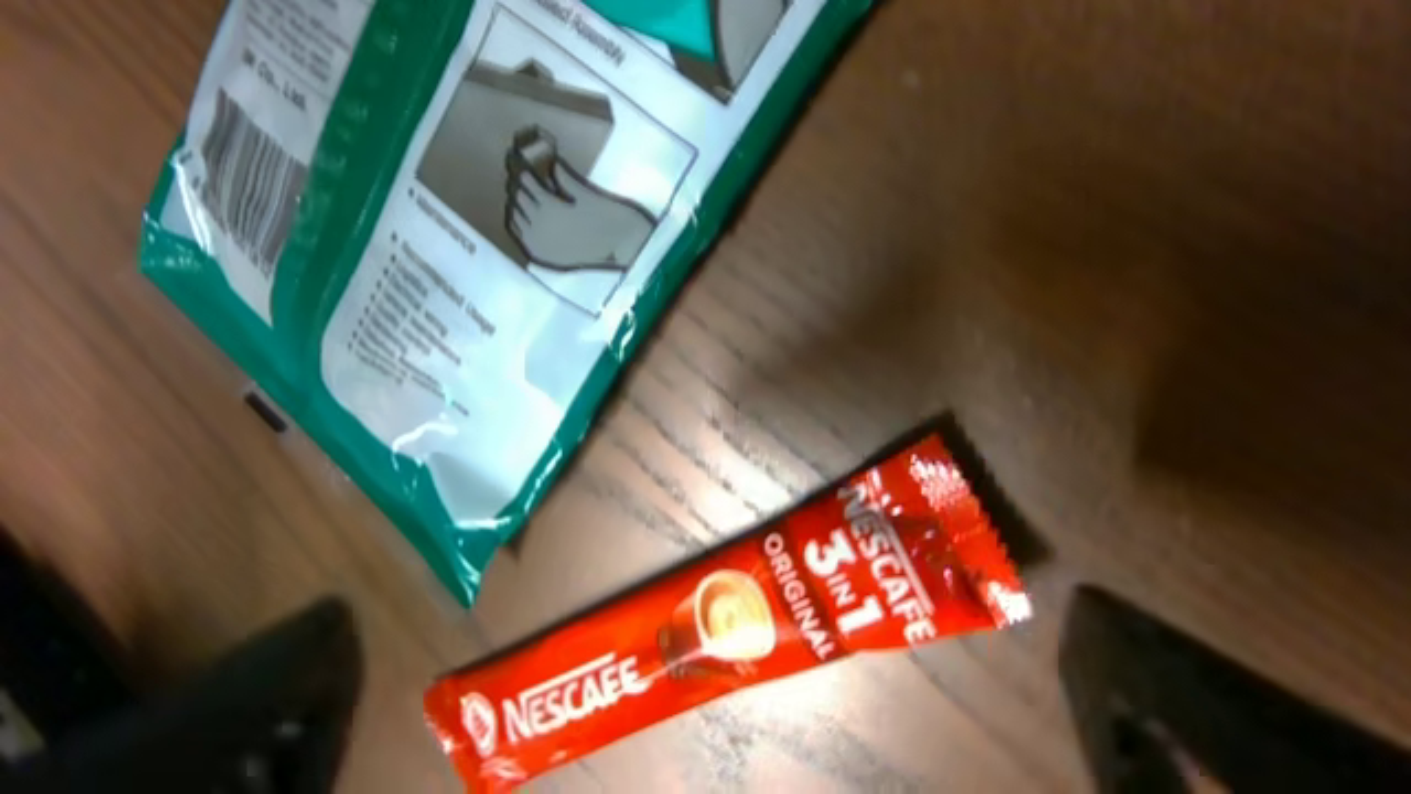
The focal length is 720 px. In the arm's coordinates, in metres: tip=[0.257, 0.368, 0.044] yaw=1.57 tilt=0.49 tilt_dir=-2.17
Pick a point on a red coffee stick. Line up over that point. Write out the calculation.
Red coffee stick: at (874, 572)
Going straight down, the gripper lands at: (793, 547)
Offset right in the image ≈ 0.015 m
Offset up in the image ≈ -0.002 m
Image right, in the arm's axes = (cos(yaw), sin(yaw)) = (cos(1.57), sin(1.57)) = (0.001, 1.000)
Image up, in the arm's axes = (-sin(yaw), cos(yaw)) = (-1.000, 0.001)
Move = offset right × image right + offset up × image up = 0.015 × (0.001, 1.000) + (-0.002) × (-1.000, 0.001) = (0.002, 0.015) m
Goal = tip + move = (0.257, 0.368) + (0.002, 0.015) = (0.259, 0.383) m
Length of the move = √(0.002² + 0.015²) = 0.015 m
Lined up before moving (within 0.02 m)? 0.015 < 0.02, so yes
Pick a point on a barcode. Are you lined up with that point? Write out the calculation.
Barcode: at (256, 175)
Going straight down, the gripper lands at: (793, 547)
Offset right in the image ≈ -0.129 m
Offset up in the image ≈ 0.074 m
Image right, in the arm's axes = (cos(yaw), sin(yaw)) = (cos(1.57), sin(1.57)) = (0.001, 1.000)
Image up, in the arm's axes = (-sin(yaw), cos(yaw)) = (-1.000, 0.001)
Move = offset right × image right + offset up × image up = -0.129 × (0.001, 1.000) + 0.074 × (-1.000, 0.001) = (-0.074, -0.129) m
Goal = tip + move = (0.257, 0.368) + (-0.074, -0.129) = (0.183, 0.239) m
Length of the move = √((-0.074)² + (-0.129)²) = 0.149 m
Lined up (within 0.02 m)? 0.149 ≥ 0.02, so no
